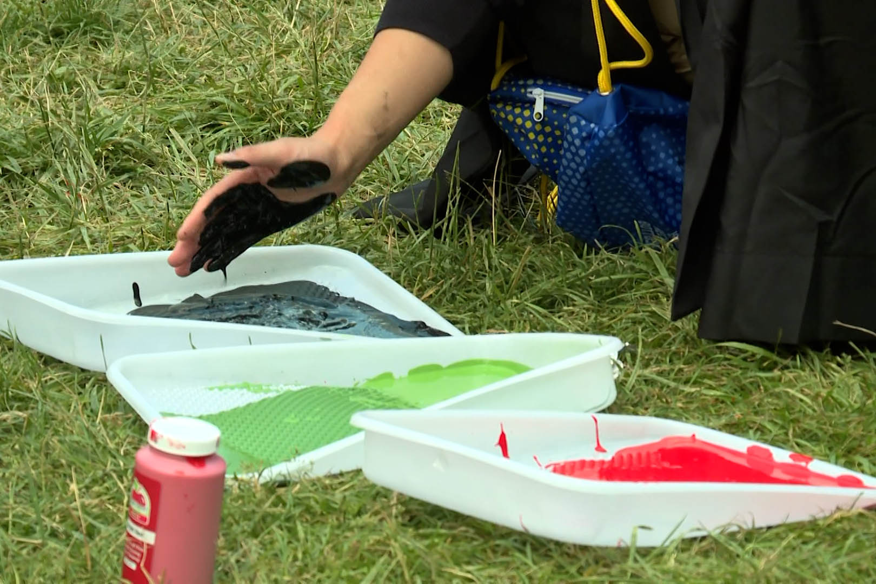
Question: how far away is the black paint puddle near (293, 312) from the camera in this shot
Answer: Its depth is about 5.3 ft.

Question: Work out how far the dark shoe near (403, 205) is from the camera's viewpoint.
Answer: Approximately 6.2 ft.

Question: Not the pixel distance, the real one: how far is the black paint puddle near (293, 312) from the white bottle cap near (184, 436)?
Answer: ~1.7 ft

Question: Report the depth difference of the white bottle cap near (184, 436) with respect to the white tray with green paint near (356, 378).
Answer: That's about -1.2 ft.

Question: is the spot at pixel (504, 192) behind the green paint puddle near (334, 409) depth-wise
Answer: yes

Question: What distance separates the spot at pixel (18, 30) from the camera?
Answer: 7.6 ft.

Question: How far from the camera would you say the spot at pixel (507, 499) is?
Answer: Approximately 3.9 ft.

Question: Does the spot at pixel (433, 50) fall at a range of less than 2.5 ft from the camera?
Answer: no

